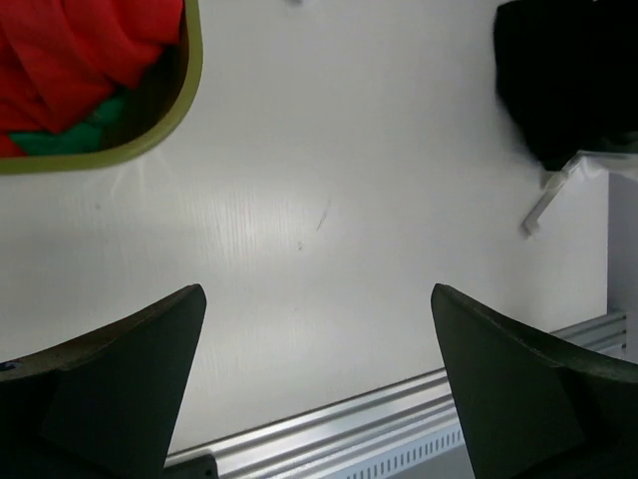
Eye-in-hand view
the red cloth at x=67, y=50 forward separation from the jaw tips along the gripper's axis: 159 millimeters.
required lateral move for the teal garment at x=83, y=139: Left.
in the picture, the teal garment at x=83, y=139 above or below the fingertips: Above.
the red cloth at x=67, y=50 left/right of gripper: Left.
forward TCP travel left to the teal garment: 184 millimeters.
